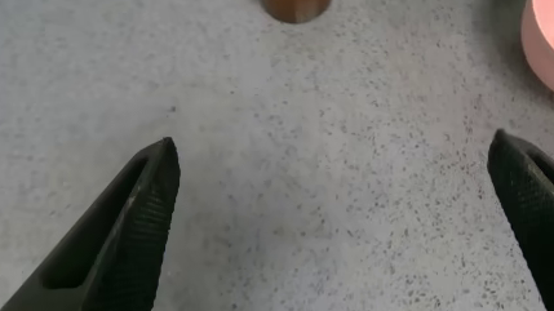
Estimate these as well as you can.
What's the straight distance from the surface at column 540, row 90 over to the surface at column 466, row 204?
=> About 0.130 m.
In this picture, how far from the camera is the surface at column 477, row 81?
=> About 0.366 m.
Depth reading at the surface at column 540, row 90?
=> About 0.359 m.
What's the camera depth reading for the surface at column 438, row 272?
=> About 0.315 m.
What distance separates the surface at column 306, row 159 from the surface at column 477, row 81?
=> About 0.171 m.
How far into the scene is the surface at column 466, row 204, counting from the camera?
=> About 0.331 m.
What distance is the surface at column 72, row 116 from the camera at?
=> About 0.383 m.
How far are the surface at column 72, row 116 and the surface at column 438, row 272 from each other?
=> About 0.339 m.
